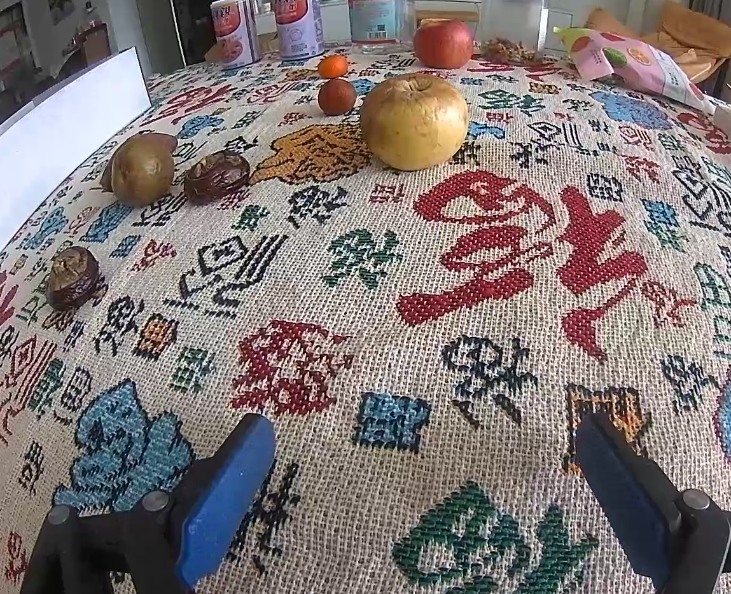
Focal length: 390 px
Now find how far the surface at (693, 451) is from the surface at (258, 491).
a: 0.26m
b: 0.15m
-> b
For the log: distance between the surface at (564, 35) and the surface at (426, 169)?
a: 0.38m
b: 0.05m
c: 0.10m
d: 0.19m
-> a
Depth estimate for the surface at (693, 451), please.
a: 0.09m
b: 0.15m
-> a
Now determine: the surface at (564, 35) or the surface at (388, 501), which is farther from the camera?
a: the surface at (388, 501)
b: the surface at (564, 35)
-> b
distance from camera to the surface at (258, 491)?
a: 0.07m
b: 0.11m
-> b
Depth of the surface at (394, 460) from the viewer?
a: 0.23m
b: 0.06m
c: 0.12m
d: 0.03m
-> c
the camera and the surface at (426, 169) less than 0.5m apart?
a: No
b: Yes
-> b
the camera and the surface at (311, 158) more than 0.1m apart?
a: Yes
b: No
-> a
